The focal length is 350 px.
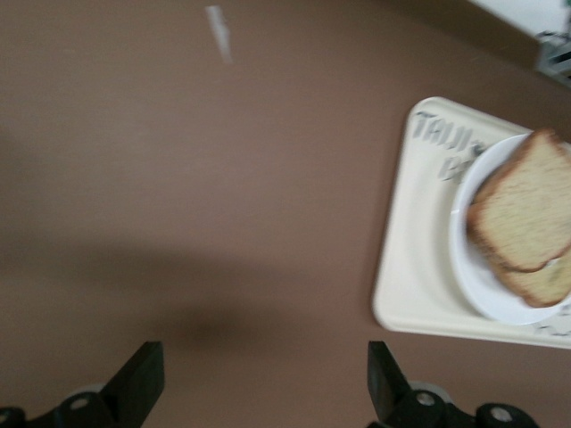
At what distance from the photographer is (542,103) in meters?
0.448

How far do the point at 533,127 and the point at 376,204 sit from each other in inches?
10.00

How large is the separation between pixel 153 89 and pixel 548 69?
477mm

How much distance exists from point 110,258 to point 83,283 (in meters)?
0.031

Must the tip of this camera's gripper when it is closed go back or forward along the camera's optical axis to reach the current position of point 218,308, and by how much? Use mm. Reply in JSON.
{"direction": "forward", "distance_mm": 169}

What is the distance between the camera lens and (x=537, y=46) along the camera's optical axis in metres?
0.442

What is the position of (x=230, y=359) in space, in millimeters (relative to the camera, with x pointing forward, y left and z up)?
(339, 57, -140)

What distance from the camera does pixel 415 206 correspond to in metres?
0.394

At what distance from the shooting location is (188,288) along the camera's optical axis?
1.065ft

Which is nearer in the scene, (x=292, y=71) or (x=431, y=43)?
(x=292, y=71)

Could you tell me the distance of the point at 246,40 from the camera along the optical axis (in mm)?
331

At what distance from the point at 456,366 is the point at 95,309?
40.8cm

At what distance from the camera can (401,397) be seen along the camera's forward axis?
110 millimetres

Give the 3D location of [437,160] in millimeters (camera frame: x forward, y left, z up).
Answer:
(401, -174, 67)

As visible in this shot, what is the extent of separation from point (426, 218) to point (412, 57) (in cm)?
18.3

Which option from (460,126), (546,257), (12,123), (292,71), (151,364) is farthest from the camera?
(460,126)

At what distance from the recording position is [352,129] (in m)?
0.368

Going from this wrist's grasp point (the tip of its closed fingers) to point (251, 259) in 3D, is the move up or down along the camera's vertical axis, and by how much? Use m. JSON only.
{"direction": "up", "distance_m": 0.022}

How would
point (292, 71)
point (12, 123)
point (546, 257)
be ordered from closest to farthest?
point (12, 123) < point (292, 71) < point (546, 257)

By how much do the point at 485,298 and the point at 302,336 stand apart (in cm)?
24.2

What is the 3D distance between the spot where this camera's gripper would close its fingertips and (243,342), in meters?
0.191

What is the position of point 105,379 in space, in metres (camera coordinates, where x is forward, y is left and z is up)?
(0.306, 0.163, -0.144)

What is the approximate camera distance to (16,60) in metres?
0.277

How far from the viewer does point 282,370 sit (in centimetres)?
35.5

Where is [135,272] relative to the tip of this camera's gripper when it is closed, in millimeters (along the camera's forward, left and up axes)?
(146, 128, 13)

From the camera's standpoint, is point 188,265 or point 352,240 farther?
point 352,240

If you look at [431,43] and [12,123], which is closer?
[12,123]
